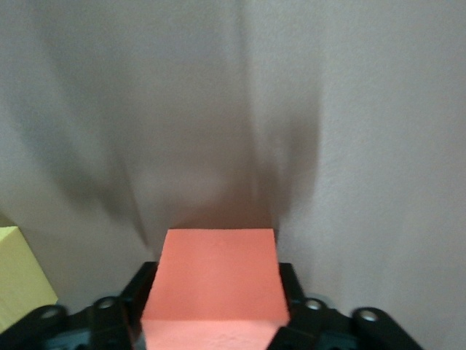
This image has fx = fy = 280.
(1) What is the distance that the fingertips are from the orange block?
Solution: 38 mm in a straight line.
